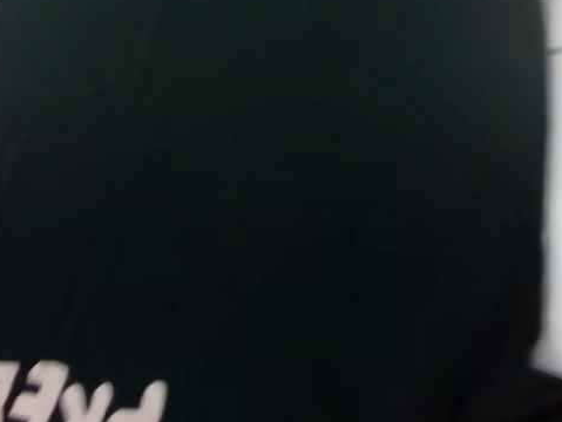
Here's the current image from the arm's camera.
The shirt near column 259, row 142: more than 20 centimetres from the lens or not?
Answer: Yes
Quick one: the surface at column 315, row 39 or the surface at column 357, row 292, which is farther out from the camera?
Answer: The surface at column 315, row 39
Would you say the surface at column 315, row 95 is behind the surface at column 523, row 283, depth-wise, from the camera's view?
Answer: Yes
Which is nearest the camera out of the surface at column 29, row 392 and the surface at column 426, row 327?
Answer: The surface at column 426, row 327
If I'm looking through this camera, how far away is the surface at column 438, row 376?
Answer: 29.7 centimetres
